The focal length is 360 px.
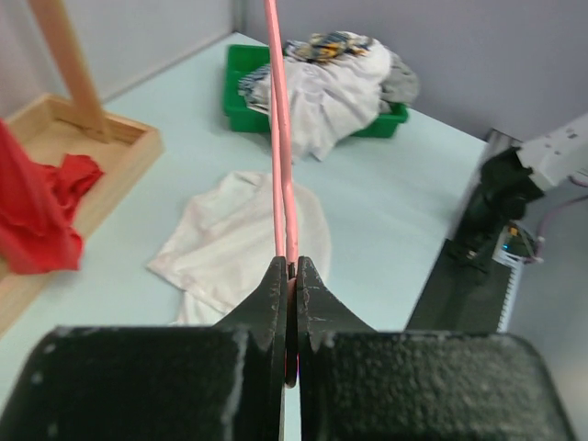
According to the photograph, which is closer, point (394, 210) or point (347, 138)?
point (394, 210)

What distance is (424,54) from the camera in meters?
0.802

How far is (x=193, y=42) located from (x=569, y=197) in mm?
926

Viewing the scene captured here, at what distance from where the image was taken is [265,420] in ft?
0.184

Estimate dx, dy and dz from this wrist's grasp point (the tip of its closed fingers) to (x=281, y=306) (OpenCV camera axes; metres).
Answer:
(-0.002, 0.004, -0.055)

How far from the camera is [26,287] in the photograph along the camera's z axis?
450mm

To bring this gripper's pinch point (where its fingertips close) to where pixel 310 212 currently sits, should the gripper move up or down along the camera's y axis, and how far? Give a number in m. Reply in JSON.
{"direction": "up", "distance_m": 0.036}

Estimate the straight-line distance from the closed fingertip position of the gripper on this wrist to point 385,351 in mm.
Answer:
117

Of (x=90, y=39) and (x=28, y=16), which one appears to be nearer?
(x=28, y=16)

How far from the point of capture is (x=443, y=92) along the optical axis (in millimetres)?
833

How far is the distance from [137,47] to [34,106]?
251 mm

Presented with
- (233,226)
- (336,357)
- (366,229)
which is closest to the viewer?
(336,357)

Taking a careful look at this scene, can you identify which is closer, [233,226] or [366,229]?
[233,226]

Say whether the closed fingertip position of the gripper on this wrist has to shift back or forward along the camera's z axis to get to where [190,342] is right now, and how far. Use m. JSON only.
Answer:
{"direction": "back", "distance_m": 0.115}

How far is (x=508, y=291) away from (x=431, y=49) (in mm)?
542

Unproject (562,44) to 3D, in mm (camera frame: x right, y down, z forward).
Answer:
(496, -334, 665)

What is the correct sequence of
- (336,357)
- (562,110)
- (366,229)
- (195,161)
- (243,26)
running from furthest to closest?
(243,26), (562,110), (195,161), (366,229), (336,357)

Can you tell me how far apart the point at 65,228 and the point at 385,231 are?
46.3cm

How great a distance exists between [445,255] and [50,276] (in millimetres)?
592

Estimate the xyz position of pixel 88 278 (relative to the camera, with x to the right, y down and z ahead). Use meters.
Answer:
(-0.291, 0.077, 0.497)

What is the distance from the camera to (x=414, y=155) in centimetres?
74.3

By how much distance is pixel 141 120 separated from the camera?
70.8cm

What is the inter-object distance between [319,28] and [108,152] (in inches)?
23.12

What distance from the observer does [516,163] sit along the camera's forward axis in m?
0.522

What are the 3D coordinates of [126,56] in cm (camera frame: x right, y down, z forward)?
(-36.1, -35.2, 75.1)

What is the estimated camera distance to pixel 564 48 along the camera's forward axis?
66.7 cm

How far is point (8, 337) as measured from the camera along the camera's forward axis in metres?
0.440
